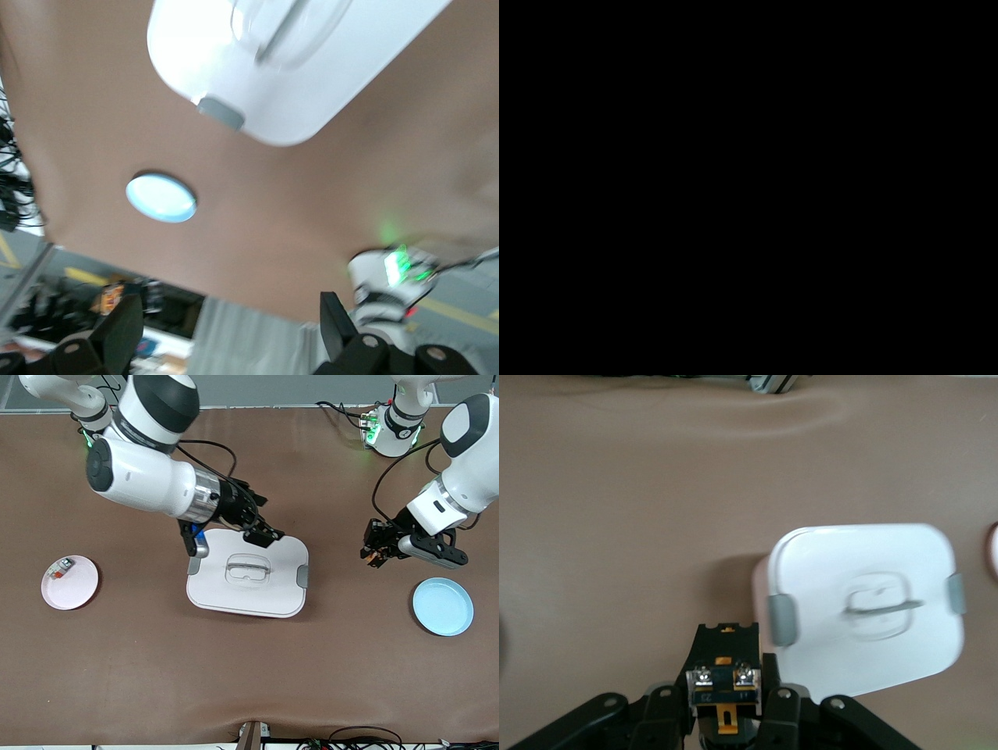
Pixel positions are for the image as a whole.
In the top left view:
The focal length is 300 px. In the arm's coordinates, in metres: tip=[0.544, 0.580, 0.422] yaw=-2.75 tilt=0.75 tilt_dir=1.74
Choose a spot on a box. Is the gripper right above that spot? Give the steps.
Box: at (280, 85)
Spot straight below the gripper: (286, 65)
Gap right in the picture ≈ -0.004 m
Gap up in the picture ≈ -0.026 m
Picture right, in the arm's axes = (cos(yaw), sin(yaw)) = (cos(-2.75), sin(-2.75)) = (-0.924, -0.382)
Picture up, in the arm's axes = (-sin(yaw), cos(yaw)) = (0.382, -0.924)
Move = gap right × picture right + gap up × picture up = -0.004 × (-0.924, -0.382) + (-0.026) × (0.382, -0.924) = (-0.006, 0.026) m
Target = tip + move = (0.544, 0.580) + (-0.006, 0.026) = (0.538, 0.606) m
Distance to move = √((-0.006)² + 0.026²) = 0.027 m
Lined up (within 0.02 m)? 0.027 ≥ 0.02, so no
